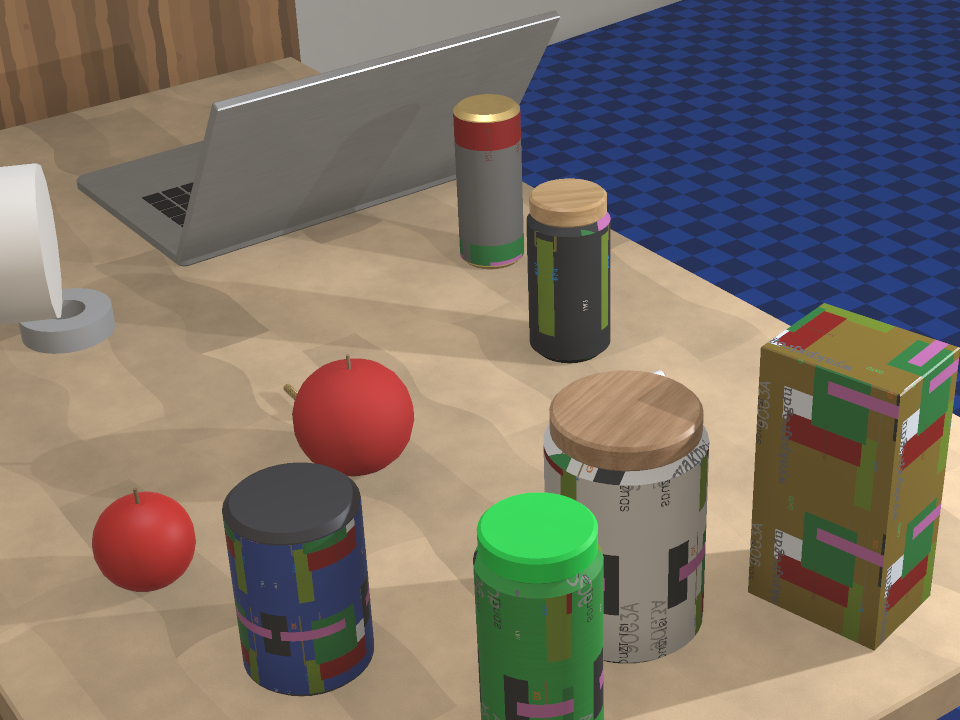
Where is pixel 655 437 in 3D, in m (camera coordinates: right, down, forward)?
(0.091, 0.040, 0.854)

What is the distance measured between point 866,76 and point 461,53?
3019 millimetres

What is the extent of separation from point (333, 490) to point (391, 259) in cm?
51.1

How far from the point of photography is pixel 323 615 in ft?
2.88

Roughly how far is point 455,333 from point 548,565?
50.3cm

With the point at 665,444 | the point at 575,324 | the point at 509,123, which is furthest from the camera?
the point at 509,123

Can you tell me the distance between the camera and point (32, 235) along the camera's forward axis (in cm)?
96.6

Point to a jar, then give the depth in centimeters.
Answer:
[539,610], 77.9 centimeters

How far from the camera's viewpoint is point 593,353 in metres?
1.20

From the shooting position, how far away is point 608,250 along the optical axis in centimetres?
117.8

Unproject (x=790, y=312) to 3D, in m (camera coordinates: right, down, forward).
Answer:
(0.581, -0.089, 3.089)

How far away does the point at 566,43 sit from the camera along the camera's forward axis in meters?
4.45

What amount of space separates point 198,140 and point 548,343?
0.56 metres

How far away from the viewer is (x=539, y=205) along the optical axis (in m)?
1.16

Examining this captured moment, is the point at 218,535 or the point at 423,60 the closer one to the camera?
the point at 218,535

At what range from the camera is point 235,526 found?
33.92 inches

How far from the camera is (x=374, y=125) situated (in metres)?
1.35

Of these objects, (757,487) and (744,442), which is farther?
(744,442)
